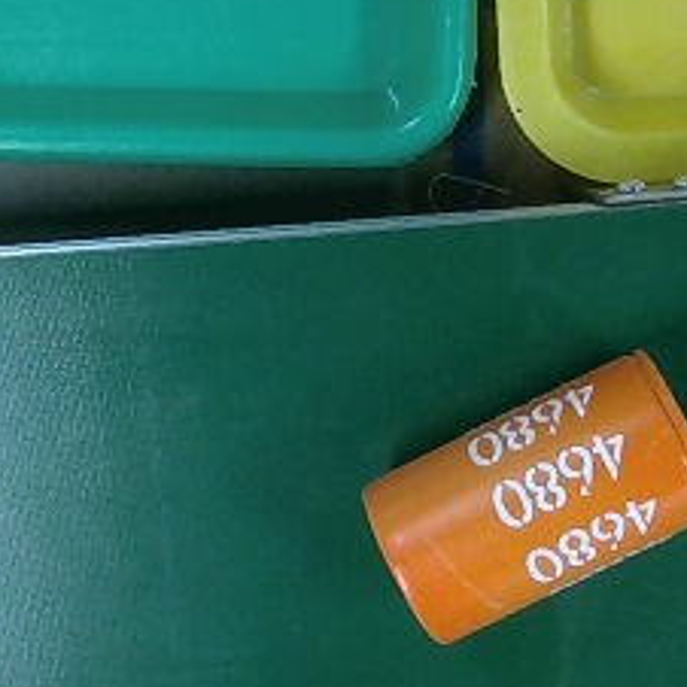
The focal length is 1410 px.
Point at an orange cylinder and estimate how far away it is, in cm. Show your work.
Location: (557, 490)
Edges: (393, 572), (686, 425)
Size in pixels = sqrt((686 - 393)^2 + (572 - 425)^2) = 328 px
Real size ≈ 8.2 cm
Depth = focal length * real size / size in pixels = 1410 * 8.2 / 328 = 35.2 cm
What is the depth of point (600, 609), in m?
0.39
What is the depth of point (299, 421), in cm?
37.8
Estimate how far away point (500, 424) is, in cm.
36.3
